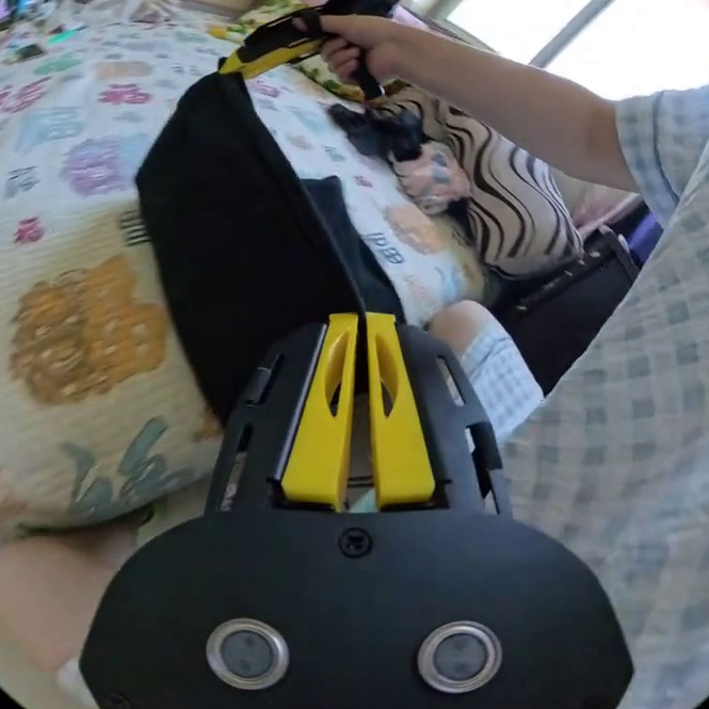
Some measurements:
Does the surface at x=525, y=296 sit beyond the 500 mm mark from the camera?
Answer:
Yes
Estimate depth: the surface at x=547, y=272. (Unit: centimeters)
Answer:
Around 86.3 cm
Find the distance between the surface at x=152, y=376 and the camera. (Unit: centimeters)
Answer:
Around 32.6 cm
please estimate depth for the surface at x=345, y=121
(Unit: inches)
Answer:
Around 35.1 in
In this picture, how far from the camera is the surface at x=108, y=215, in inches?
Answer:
Around 14.2 in
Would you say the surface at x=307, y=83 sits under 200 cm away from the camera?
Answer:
Yes
